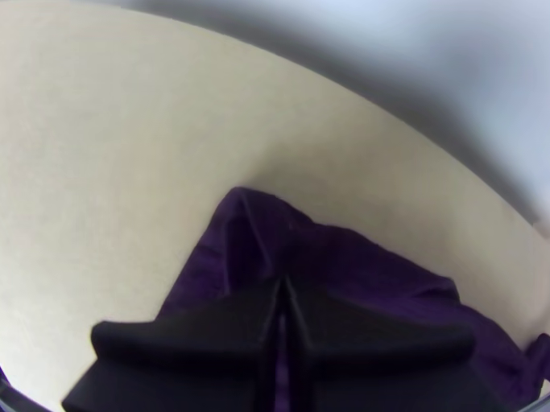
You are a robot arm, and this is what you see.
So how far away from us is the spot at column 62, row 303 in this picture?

I'd say 10.0 cm.

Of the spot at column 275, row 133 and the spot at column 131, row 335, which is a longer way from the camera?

I think the spot at column 275, row 133.

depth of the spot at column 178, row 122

Looks like 13.8 cm.

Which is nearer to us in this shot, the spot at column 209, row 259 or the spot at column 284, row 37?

That's the spot at column 209, row 259.

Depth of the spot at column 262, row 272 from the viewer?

Its depth is about 13.4 cm.

